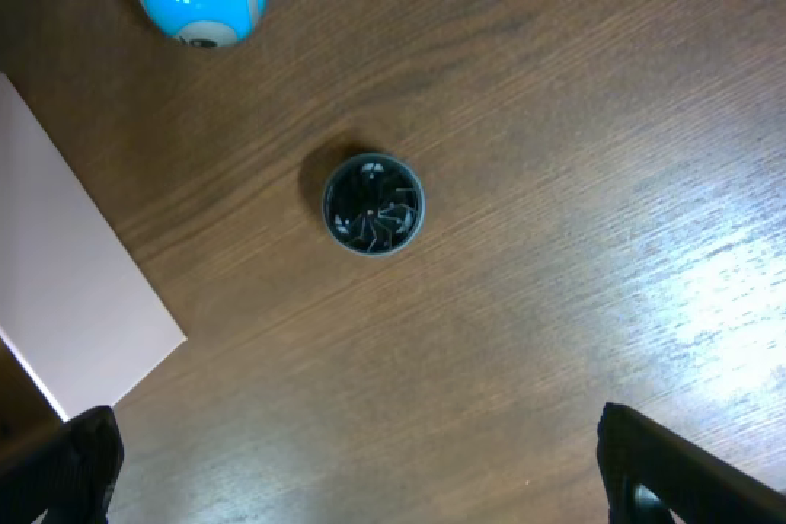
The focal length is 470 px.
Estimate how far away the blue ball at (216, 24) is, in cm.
20.7
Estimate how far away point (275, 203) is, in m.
0.269
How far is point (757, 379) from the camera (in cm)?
25.8
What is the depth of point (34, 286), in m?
0.222
